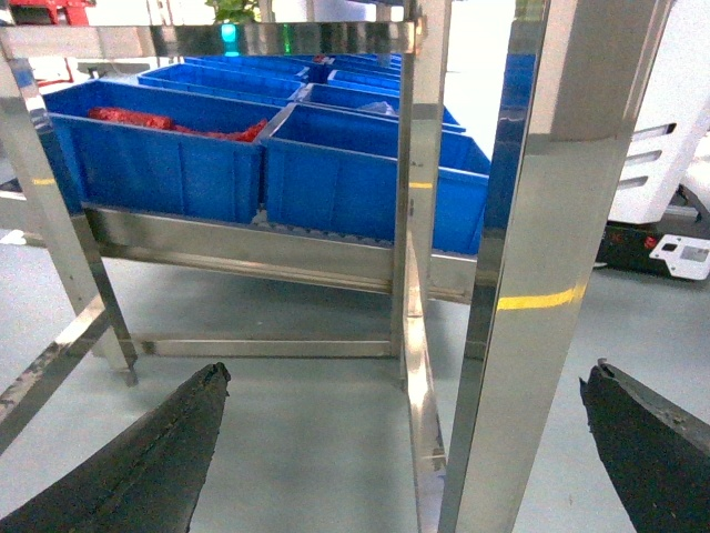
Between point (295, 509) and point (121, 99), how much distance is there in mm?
1015

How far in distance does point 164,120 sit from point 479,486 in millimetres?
1101

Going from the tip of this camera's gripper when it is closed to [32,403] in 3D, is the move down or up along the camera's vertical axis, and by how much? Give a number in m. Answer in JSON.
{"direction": "down", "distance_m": 0.162}

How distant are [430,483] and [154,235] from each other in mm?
673

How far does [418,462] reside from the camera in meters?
0.55

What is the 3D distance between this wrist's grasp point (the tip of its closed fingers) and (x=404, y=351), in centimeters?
64.7

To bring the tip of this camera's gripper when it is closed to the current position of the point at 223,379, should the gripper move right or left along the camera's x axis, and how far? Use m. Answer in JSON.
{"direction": "left", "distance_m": 0.042}

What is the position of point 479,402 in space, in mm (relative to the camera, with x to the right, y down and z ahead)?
(59, 63, 223)

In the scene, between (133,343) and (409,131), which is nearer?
(409,131)

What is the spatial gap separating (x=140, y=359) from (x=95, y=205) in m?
0.34

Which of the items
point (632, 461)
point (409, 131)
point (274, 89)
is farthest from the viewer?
point (274, 89)

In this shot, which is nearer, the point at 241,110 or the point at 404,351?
the point at 404,351

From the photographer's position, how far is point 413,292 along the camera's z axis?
77.9 centimetres

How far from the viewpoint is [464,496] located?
26.7 centimetres

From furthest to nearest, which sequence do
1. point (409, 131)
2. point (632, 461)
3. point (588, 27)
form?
1. point (409, 131)
2. point (588, 27)
3. point (632, 461)

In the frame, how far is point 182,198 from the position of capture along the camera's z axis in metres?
0.87

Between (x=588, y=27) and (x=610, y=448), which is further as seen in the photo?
(x=588, y=27)

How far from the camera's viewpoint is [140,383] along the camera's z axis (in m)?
0.92

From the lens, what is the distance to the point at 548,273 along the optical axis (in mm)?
183

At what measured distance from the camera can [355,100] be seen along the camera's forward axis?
1.46 meters

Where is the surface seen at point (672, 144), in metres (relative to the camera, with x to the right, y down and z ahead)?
(0.810, -0.344, 1.153)

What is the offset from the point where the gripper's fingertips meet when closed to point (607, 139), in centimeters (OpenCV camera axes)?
(7.5, -7.0, 5.1)

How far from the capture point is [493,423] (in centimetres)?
22.9

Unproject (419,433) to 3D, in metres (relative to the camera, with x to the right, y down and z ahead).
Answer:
(0.076, 0.209, 0.590)

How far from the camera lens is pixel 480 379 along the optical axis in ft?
0.70

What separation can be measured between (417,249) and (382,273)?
170 mm

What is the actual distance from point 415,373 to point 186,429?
62.4cm
